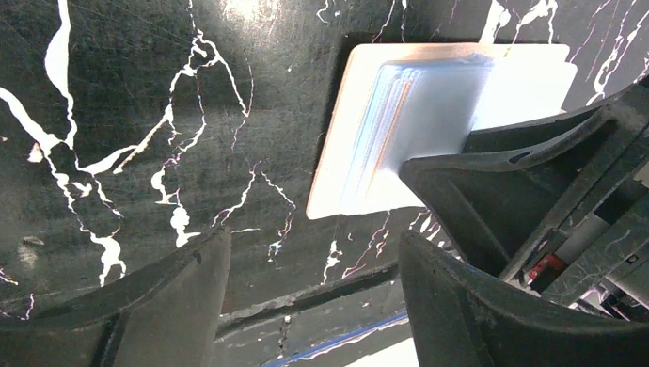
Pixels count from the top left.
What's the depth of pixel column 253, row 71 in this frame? ~16.4 cm
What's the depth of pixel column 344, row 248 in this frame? ~27.5 cm
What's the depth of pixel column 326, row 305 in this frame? ~31.9 cm
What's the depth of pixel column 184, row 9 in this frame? ~13.8 cm
